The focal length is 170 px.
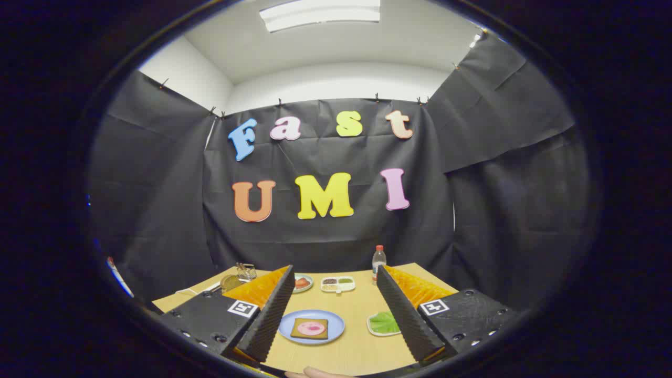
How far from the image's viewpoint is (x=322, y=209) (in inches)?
42.20

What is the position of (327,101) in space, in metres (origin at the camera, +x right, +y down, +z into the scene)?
(-0.111, -0.858, 1.186)

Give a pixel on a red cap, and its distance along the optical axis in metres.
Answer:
(379, 248), 0.698 metres

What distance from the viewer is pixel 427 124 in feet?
3.743

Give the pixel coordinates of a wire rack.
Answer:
(245, 271)

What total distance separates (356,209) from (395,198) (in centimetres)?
27.3

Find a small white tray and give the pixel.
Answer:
[372,329]

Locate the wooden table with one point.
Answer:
(356, 346)

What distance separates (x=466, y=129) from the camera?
0.795 metres

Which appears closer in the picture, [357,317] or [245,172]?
[357,317]

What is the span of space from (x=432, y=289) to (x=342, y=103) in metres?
1.438

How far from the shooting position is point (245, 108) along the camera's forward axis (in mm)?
1242

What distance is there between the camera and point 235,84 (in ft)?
4.346

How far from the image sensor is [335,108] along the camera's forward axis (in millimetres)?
1182

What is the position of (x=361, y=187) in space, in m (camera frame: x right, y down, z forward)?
(0.138, -0.046, 1.104)

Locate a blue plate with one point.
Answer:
[336,326]

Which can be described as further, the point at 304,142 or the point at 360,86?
the point at 360,86

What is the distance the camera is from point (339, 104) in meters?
1.189

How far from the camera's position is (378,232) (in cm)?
105.6

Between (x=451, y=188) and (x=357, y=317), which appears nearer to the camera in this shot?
(x=357, y=317)

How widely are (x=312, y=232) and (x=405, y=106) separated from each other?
136.6 cm

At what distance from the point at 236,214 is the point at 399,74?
2157 mm
